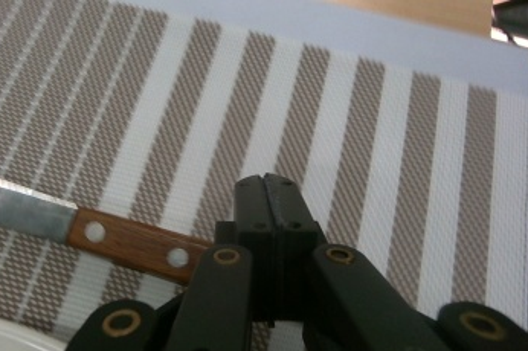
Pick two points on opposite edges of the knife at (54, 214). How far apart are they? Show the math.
Real size ≈ 1.3 cm
Edge pixels: (47, 238), (59, 200)
Size in the image = sqrt((59 - 47)^2 + (238 - 200)^2) = 40 px
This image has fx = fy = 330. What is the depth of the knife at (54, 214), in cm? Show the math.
Depth = focal length * real size / size in the image = 330 * 1.3 / 40 = 10.7 cm
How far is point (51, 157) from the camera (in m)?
0.119
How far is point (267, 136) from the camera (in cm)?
12.3
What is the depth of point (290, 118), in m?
0.125
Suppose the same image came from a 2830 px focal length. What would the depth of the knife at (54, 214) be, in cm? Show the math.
Depth = focal length * real size / size in the image = 2830 * 1.3 / 40 = 92.0 cm
